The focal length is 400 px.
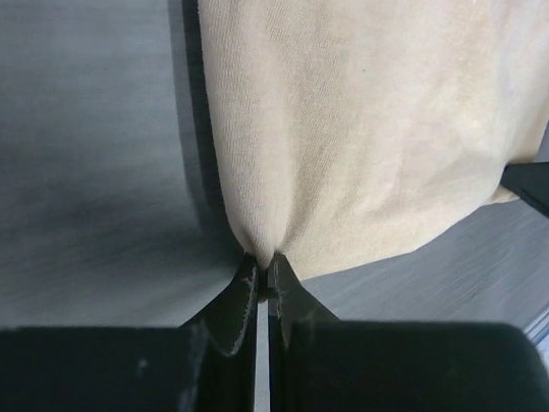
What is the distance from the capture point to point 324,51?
0.13 m

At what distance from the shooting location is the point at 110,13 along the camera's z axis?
94 millimetres

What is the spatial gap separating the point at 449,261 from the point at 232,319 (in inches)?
8.84

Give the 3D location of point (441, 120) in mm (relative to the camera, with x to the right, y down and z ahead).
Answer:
(78, -40, 186)

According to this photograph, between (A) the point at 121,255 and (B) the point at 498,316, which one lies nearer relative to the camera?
(A) the point at 121,255

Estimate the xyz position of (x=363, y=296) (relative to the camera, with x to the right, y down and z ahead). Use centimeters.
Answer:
(4.8, 4.9, 21.4)

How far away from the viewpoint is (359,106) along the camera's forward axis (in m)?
0.15

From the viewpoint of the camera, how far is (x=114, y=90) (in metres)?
0.10

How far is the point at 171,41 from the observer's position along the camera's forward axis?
10.5cm

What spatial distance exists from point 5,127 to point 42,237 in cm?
2.9

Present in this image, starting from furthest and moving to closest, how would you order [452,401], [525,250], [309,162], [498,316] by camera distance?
[498,316]
[525,250]
[309,162]
[452,401]

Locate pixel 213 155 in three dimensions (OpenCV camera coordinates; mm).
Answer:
(-19, -16, 125)

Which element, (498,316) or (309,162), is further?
(498,316)

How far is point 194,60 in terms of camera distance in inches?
4.36

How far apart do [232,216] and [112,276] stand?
4.1cm

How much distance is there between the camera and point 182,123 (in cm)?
11.5

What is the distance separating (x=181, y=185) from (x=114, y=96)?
32 mm

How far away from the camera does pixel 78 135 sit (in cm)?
9.9

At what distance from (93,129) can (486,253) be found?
0.987 ft

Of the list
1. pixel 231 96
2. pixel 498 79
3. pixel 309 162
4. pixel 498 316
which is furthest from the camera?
pixel 498 316

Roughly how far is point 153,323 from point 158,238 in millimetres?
32

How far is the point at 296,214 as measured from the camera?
5.86 inches
